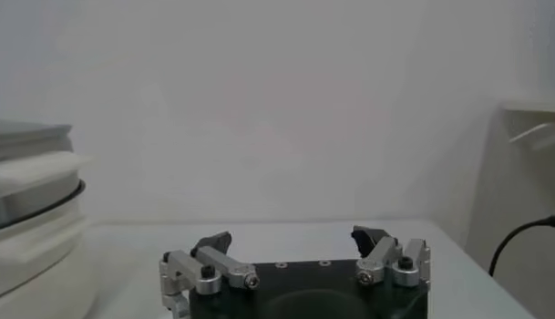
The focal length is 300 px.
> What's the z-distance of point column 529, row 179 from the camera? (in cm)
~50.8 cm
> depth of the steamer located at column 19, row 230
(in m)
~0.252 m
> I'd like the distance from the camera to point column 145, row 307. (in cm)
~35.9 cm
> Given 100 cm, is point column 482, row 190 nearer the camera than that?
yes
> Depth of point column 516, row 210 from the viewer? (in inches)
~21.3 in
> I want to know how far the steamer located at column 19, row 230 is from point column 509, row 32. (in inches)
~27.3 in
